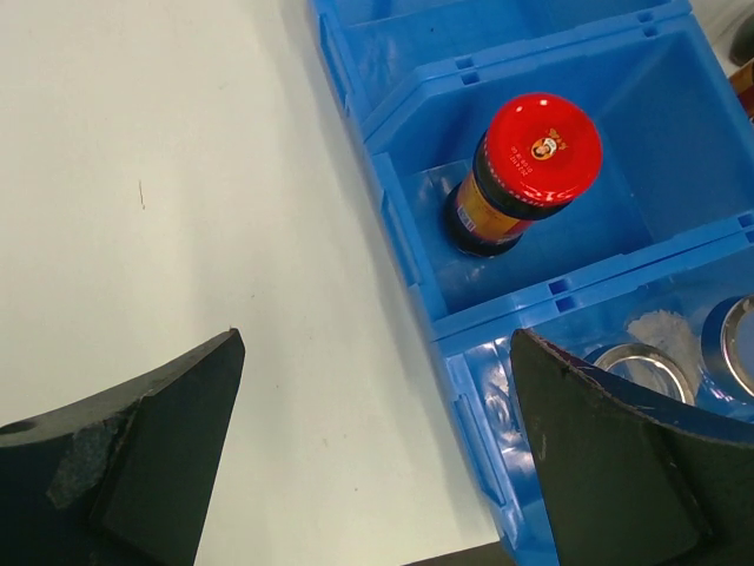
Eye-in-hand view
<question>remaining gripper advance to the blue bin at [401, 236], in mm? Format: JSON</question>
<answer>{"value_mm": 157}</answer>
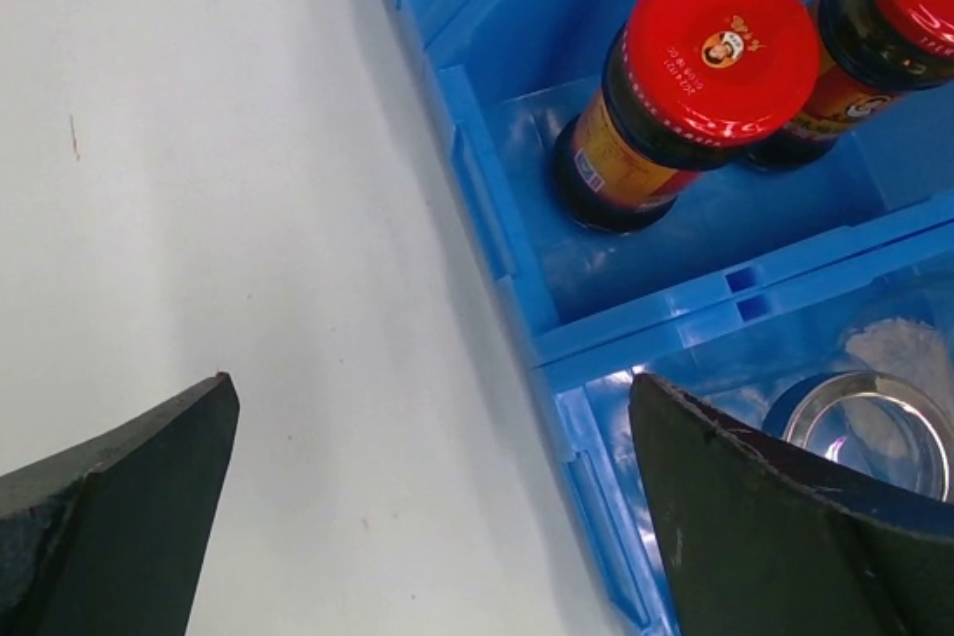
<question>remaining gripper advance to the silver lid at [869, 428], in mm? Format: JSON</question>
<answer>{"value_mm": 42}</answer>
